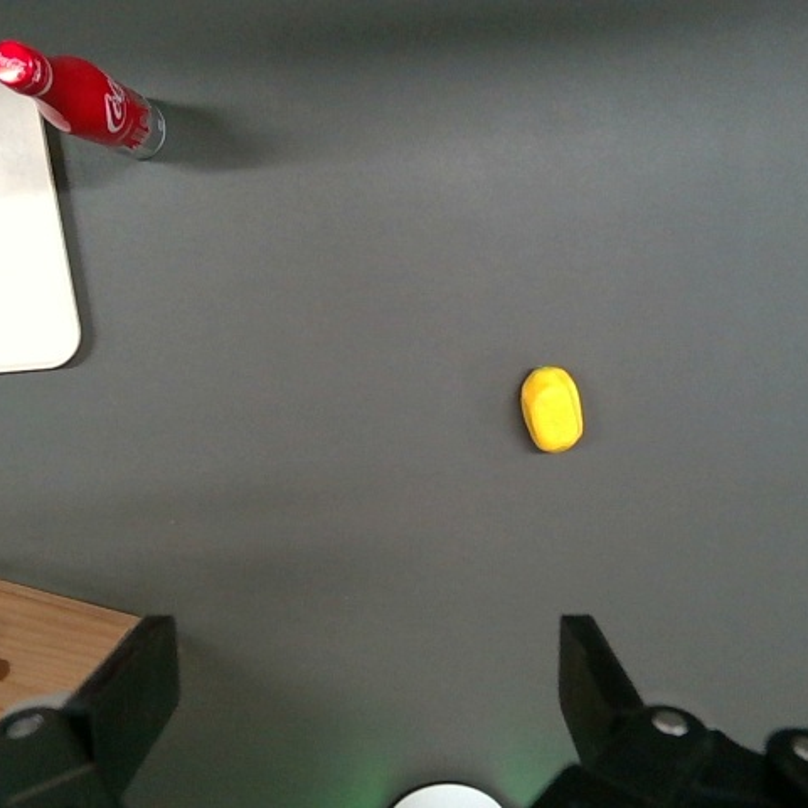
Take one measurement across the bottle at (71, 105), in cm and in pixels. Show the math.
Actual size: about 4.7 cm
Edge pixels: (58, 126), (95, 68)
Size in the image = sqrt((95 - 58)^2 + (126 - 68)^2) = 69 px
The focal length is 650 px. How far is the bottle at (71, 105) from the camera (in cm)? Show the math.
Distance from the camera = focal length * actual size / size in the image = 650 * 4.7 / 69 = 44.3 cm
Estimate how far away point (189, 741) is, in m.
0.68
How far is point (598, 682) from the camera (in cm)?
10.7
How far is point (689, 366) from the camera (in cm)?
61.4
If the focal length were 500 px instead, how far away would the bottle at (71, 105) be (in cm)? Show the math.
Distance from the camera = focal length * actual size / size in the image = 500 * 4.7 / 69 = 34.1 cm
